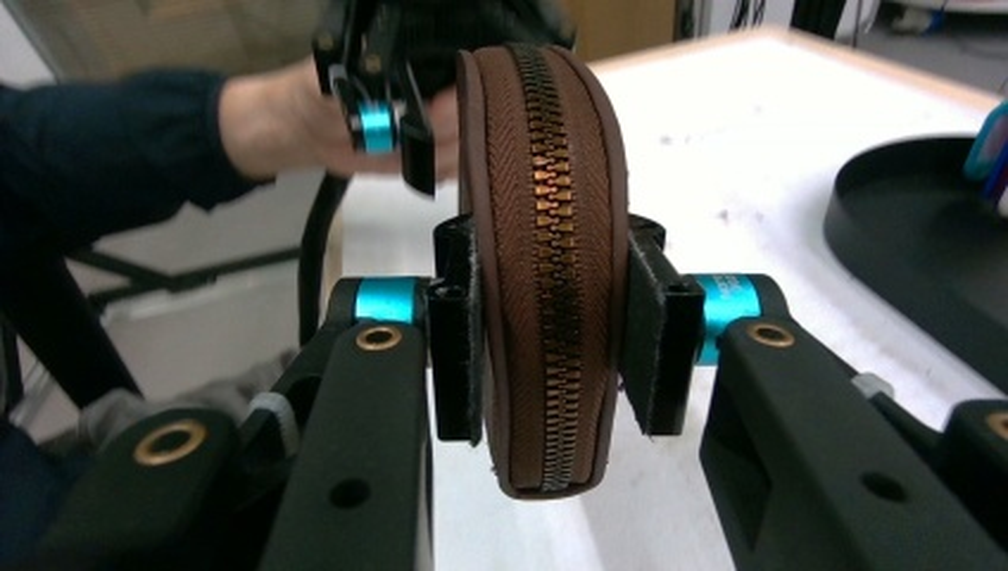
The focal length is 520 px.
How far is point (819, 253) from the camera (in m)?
0.30
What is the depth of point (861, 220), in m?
0.32
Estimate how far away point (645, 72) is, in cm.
56.8
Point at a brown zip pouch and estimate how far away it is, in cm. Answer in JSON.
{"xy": [543, 160], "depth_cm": 9.1}
